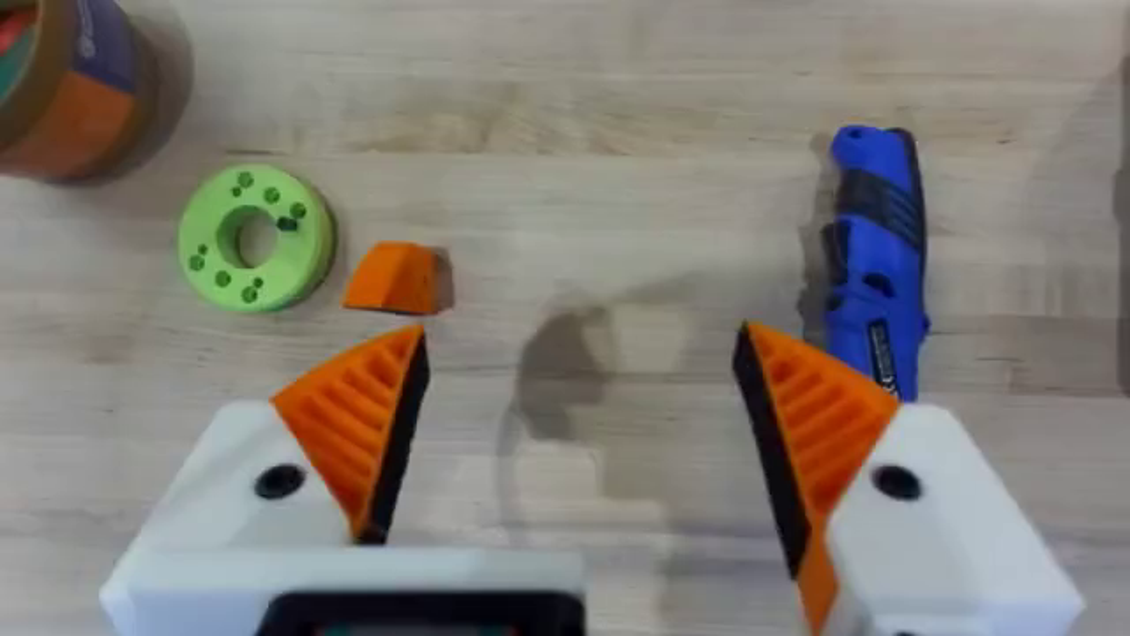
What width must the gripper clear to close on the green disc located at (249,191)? 9.1 centimetres.
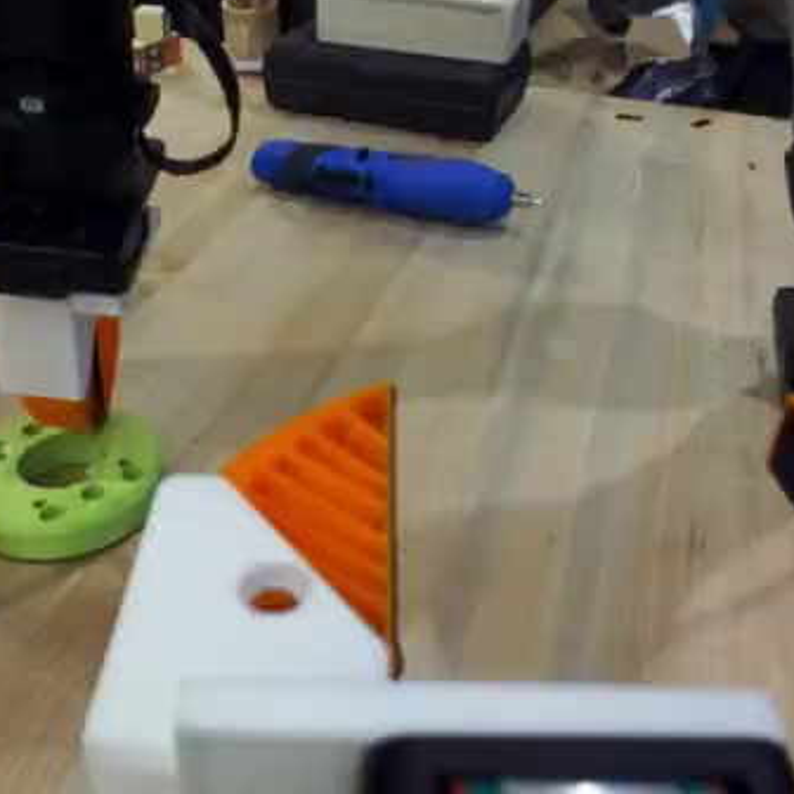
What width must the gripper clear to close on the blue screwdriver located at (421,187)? 4.3 centimetres.
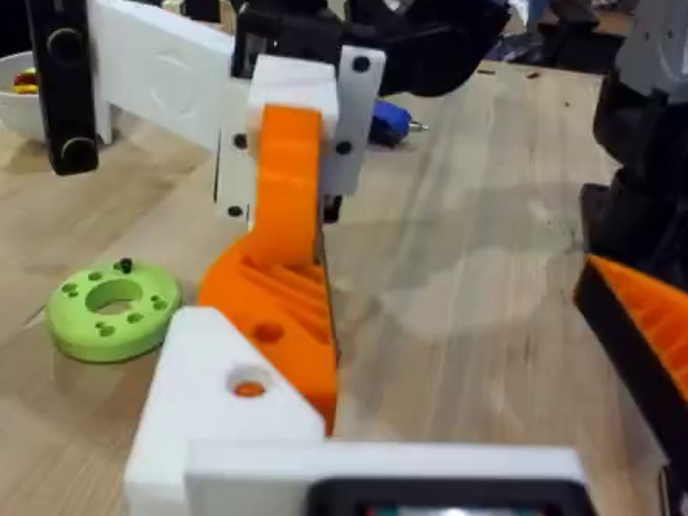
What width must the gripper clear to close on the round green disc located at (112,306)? 8.4 centimetres.
